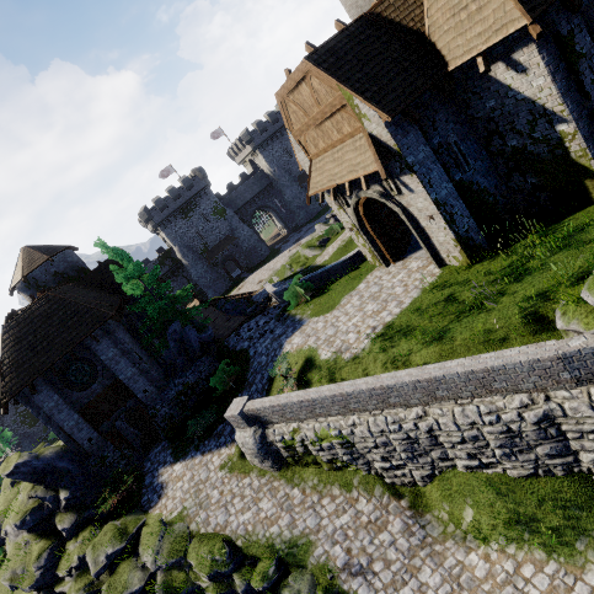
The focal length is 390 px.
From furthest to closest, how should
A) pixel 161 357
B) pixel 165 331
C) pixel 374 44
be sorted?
pixel 161 357 > pixel 165 331 > pixel 374 44

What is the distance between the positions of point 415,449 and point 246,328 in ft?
45.4

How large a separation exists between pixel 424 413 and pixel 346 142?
9699 mm

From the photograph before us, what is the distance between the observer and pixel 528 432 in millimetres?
10570

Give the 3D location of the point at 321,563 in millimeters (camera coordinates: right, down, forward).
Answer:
(710, 8539, 13061)

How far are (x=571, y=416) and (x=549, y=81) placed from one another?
8.88 meters

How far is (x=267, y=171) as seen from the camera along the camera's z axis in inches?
2523

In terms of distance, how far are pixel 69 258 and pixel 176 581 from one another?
25855 mm

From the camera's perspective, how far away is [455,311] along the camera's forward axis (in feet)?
43.0

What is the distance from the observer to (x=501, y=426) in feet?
35.4

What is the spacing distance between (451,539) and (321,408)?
5.19 meters

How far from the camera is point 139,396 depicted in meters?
21.8

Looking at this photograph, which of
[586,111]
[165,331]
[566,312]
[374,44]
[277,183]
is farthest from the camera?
[277,183]

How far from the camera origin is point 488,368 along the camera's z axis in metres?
10.5

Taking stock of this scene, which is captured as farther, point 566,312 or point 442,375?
point 442,375

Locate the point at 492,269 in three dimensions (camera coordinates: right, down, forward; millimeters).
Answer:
(6324, -908, 13532)

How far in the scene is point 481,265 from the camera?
46.3ft

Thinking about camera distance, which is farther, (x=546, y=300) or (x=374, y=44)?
(x=374, y=44)

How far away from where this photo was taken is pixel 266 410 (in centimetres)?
1572

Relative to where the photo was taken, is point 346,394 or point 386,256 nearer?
point 346,394

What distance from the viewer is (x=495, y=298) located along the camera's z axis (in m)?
12.4

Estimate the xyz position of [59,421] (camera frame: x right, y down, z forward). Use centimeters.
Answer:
(-1280, 667, 2028)

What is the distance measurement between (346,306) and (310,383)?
4.06 m
